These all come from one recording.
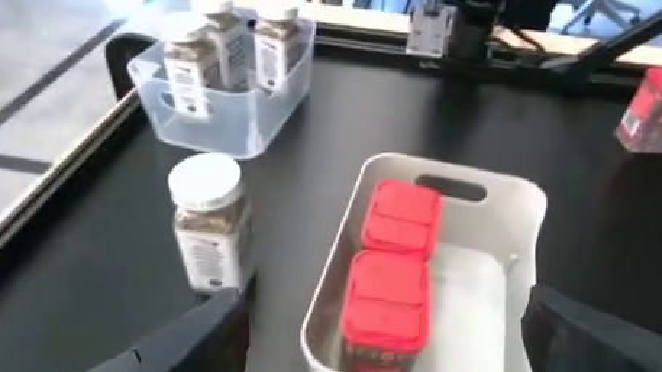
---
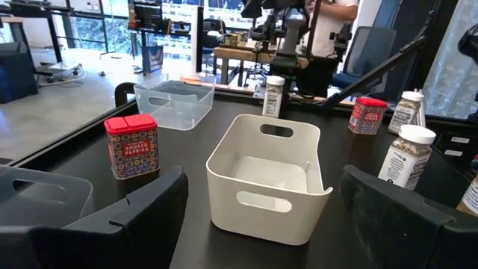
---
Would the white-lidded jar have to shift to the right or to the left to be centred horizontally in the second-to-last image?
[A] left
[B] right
B
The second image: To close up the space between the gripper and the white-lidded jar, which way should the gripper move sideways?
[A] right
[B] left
A
